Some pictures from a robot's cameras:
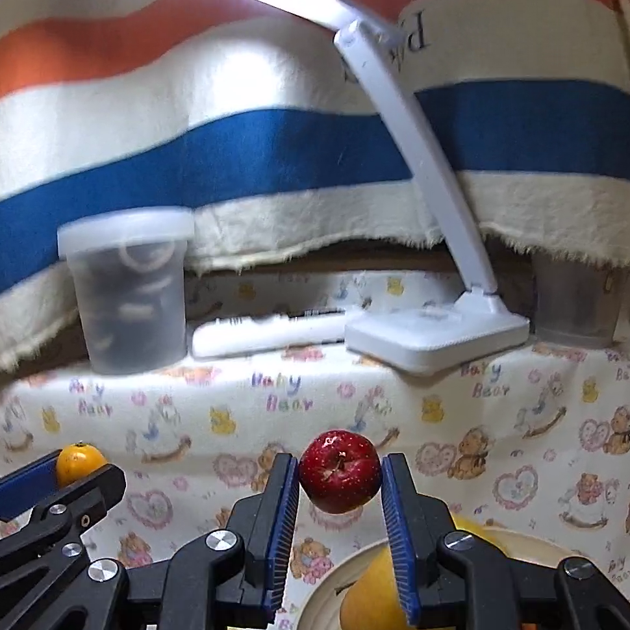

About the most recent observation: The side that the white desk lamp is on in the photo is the right.
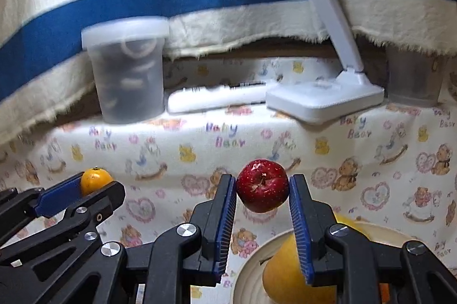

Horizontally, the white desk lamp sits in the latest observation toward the right.
